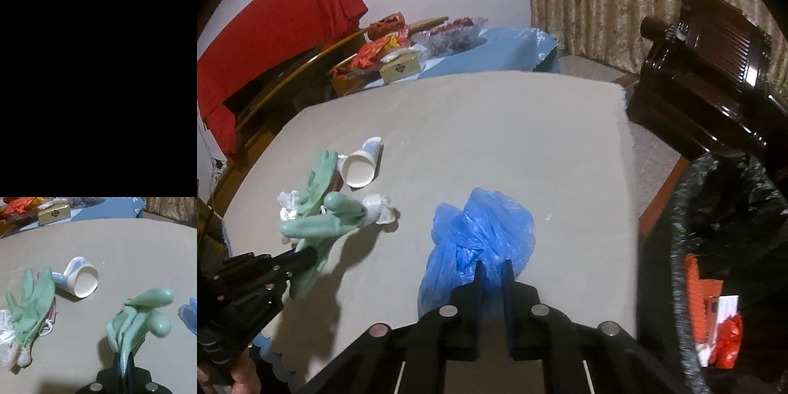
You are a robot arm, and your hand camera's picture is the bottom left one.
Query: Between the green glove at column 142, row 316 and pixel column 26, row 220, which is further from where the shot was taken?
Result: My answer is pixel column 26, row 220.
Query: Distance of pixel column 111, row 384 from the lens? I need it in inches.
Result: 2.9 in or so.
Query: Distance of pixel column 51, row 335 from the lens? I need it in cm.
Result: Around 20.2 cm.
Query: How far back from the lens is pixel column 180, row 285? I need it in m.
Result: Roughly 0.238 m from the viewpoint.
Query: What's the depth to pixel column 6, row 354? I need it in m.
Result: It's about 0.155 m away.
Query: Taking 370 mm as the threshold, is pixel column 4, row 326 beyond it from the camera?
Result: No.
